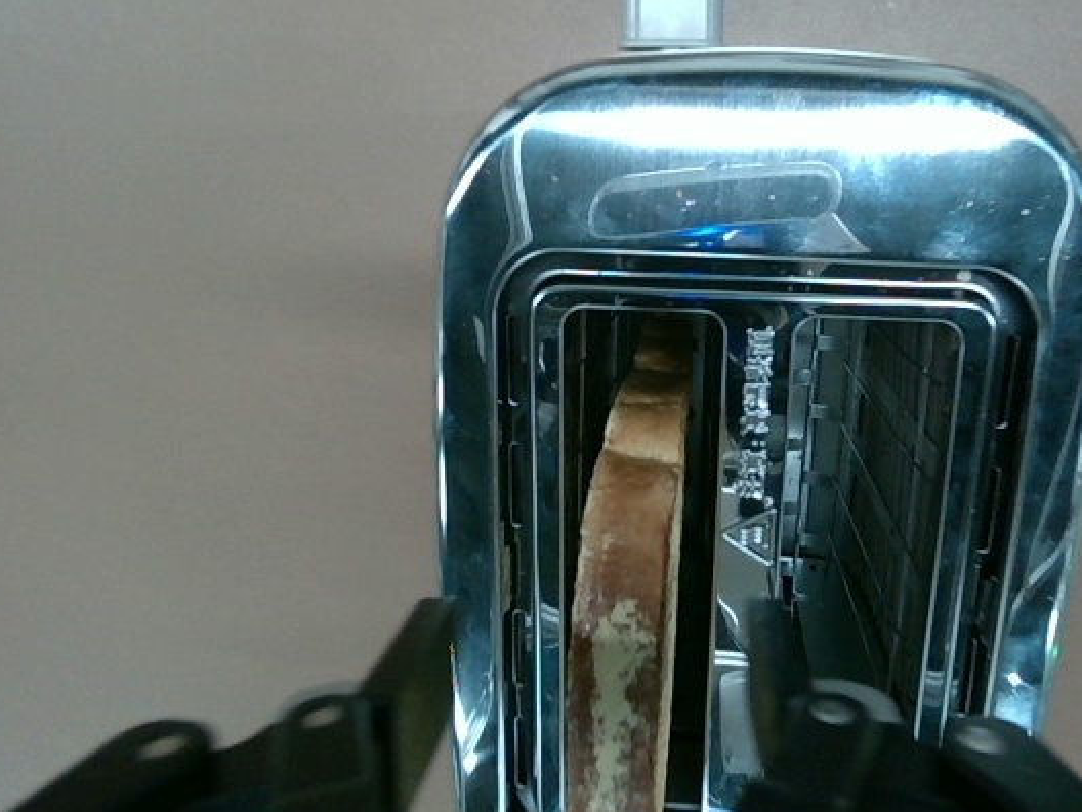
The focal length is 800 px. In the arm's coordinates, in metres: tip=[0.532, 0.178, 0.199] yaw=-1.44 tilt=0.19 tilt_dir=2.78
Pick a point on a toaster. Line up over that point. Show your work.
Toaster: pixel (767, 142)
Going straight down, the gripper lands at: (600, 635)
Gap right in the image ≈ 0.034 m
Gap up in the image ≈ 0.098 m
Image right, in the arm's axes = (cos(yaw), sin(yaw)) = (cos(-1.44), sin(-1.44)) = (0.130, -0.991)
Image up, in the arm's axes = (-sin(yaw), cos(yaw)) = (0.991, 0.130)
Move = gap right * image right + gap up * image up = 0.034 * (0.130, -0.991) + 0.098 * (0.991, 0.130) = (0.102, -0.021) m
Target = tip + move = (0.532, 0.178) + (0.102, -0.021) = (0.634, 0.157) m
Distance to move = sqrt(0.102^2 + (-0.021)^2) = 0.104 m
Lined up before the move (within 0.02 m)? 0.104 >= 0.02, so no
